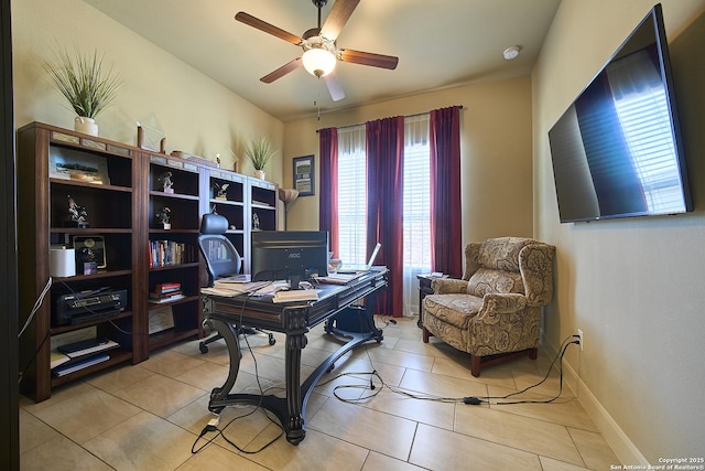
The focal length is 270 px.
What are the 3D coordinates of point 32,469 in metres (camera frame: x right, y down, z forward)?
(-1.49, 1.09, 1.25)

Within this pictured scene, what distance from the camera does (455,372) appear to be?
215 centimetres

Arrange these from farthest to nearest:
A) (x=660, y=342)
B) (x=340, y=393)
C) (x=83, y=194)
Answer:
(x=83, y=194), (x=340, y=393), (x=660, y=342)

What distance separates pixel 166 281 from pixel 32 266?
106 cm

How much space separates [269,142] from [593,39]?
12.3ft

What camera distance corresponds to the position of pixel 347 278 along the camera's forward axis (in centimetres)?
198

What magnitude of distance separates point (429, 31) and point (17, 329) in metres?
3.30

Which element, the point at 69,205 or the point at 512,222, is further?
the point at 512,222

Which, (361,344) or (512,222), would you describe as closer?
(361,344)

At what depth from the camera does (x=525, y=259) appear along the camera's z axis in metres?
2.24

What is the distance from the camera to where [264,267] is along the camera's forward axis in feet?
5.36

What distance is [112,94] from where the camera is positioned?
2.39 metres

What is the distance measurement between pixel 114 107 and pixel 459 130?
11.8ft

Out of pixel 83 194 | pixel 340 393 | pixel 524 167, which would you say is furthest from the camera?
pixel 524 167

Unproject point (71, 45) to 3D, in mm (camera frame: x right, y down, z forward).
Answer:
(-2229, -1500, 2131)

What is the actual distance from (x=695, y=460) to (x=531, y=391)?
100 cm

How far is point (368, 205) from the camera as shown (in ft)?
12.1

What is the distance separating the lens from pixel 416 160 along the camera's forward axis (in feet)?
11.7

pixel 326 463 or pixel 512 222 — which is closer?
pixel 326 463

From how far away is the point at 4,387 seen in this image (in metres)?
0.96

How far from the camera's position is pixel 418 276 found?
10.6ft

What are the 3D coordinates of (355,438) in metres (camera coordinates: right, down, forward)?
(0.01, 1.10, 1.45)

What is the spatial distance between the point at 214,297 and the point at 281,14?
2348mm
